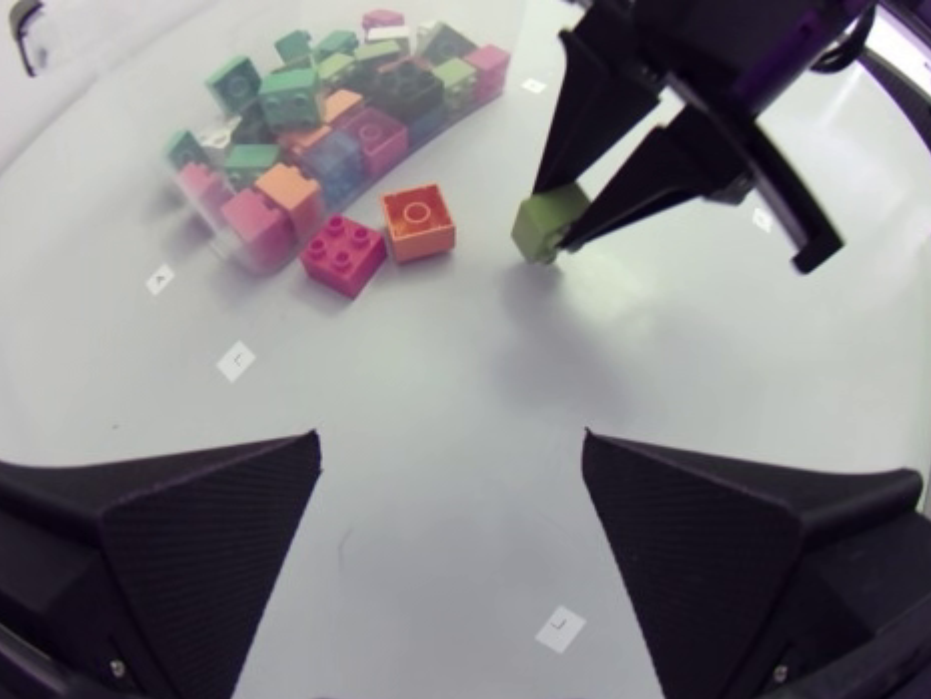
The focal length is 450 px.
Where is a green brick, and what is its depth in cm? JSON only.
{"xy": [543, 221], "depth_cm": 19.1}
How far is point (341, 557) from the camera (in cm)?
17.3
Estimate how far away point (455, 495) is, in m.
0.186
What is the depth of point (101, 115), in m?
0.326
